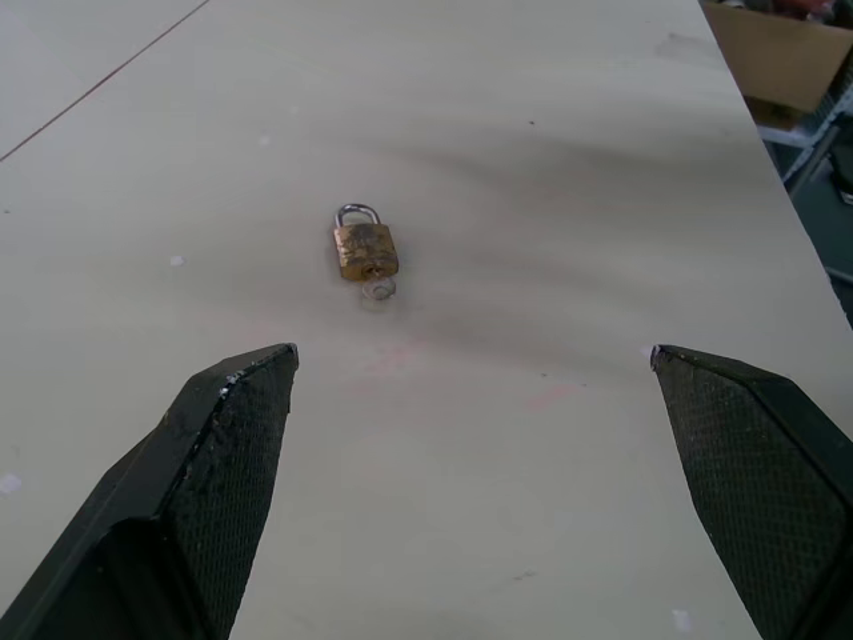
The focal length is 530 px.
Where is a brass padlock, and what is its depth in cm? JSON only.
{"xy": [365, 246], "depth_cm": 20.9}
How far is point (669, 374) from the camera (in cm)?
9.6
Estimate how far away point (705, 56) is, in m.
0.417
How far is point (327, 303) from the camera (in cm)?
19.5
